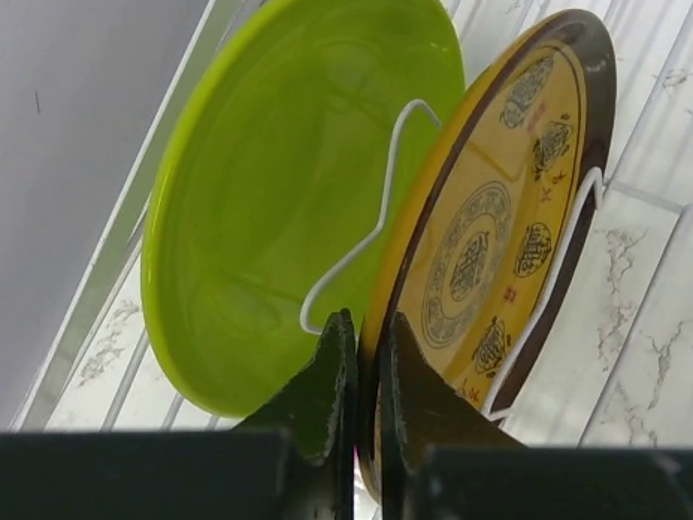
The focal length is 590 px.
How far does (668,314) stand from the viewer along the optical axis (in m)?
0.23

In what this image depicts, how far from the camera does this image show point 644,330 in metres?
0.23

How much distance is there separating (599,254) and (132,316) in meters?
0.23

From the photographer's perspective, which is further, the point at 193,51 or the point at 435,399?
the point at 193,51

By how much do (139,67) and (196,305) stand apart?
7.55 inches

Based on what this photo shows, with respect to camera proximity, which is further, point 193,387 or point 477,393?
point 477,393

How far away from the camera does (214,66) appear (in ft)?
0.42

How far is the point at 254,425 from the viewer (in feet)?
0.27

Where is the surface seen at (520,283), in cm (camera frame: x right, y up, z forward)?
(6.6, -0.9, 21.9)

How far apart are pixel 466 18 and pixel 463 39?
0.01 metres

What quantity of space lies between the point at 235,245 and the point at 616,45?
0.19m

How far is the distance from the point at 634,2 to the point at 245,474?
28.1cm

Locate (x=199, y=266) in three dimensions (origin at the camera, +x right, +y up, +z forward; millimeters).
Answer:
(-40, -2, 161)

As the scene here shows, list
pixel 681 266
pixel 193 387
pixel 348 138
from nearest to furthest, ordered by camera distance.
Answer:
pixel 193 387 → pixel 348 138 → pixel 681 266

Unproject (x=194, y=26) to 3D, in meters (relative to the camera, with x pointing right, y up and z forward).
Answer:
(-0.083, 0.129, 0.324)

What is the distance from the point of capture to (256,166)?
6.53 inches

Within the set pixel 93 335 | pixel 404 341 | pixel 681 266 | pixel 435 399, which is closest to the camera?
pixel 435 399

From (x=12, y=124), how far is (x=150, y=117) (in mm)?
81

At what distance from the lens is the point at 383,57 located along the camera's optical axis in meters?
0.18

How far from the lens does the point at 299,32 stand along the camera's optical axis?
0.480 feet

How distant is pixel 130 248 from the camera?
1.047ft

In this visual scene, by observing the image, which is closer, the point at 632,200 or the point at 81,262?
the point at 632,200

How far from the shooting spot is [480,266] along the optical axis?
195mm
